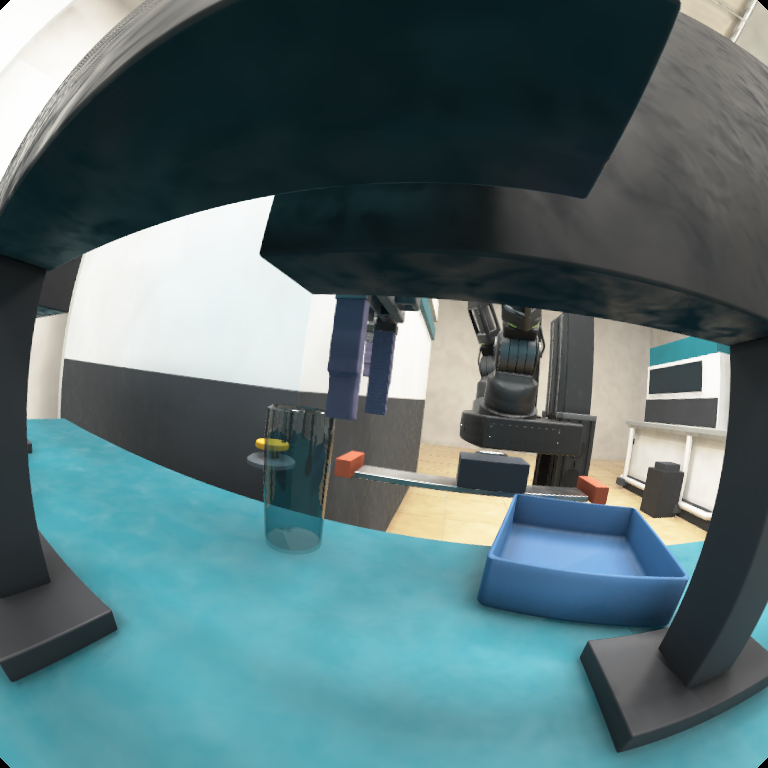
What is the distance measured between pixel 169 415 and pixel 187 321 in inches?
11.09

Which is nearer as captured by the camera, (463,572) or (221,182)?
(221,182)

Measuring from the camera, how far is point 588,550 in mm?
332

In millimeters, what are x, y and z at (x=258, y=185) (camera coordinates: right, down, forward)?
(-35, -56, 74)

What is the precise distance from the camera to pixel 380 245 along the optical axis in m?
0.12

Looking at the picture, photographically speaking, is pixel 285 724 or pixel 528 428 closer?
pixel 285 724

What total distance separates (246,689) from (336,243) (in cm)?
24.6

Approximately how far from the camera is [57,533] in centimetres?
18.5

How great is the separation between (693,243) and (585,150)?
0.10 meters

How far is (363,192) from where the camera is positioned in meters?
0.12

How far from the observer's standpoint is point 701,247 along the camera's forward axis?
3.33 inches

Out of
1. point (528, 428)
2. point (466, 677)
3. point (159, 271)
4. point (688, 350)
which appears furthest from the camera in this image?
point (688, 350)

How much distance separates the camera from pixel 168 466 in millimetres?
801

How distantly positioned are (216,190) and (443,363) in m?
6.94

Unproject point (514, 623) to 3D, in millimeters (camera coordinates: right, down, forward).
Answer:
(112, 206, 209)

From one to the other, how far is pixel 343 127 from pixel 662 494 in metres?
3.70

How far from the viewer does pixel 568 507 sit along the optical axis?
0.41 meters

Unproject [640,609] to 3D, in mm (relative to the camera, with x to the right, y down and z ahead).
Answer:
(221, 195, 166)

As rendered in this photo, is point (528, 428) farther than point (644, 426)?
No

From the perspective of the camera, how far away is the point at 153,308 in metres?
0.85

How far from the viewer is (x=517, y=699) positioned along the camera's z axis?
122 mm

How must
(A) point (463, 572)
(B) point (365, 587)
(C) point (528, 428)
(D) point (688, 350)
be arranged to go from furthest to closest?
(D) point (688, 350) → (C) point (528, 428) → (A) point (463, 572) → (B) point (365, 587)

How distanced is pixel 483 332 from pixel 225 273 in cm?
86.4
